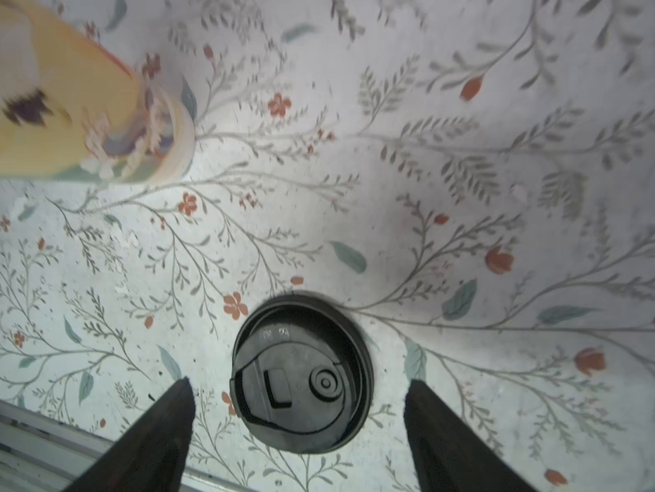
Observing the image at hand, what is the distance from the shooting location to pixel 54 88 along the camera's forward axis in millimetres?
94

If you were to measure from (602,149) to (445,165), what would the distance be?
63 millimetres

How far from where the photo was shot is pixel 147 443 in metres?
0.065

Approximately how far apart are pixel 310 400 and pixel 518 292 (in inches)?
4.73

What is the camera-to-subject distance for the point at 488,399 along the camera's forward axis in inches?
6.04

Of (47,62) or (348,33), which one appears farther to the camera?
(348,33)

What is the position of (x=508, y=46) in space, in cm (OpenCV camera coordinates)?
(8.5, -8.8, 13.9)

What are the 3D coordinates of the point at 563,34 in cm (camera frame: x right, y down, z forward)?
(10.5, -8.9, 13.4)

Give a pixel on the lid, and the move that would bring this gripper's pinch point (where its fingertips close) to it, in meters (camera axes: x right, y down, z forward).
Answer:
(301, 375), offset (-0.006, 0.020, 0.061)

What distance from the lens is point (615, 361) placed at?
141 mm

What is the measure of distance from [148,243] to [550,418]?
0.858 ft

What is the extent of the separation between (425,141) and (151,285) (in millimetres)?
207

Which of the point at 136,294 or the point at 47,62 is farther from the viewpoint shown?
the point at 136,294

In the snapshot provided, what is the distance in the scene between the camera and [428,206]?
0.151 m

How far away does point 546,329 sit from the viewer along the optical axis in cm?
14.5

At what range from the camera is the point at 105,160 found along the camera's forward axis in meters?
0.125

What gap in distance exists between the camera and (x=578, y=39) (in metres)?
0.133

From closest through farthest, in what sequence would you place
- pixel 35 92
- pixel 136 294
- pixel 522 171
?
pixel 35 92
pixel 522 171
pixel 136 294
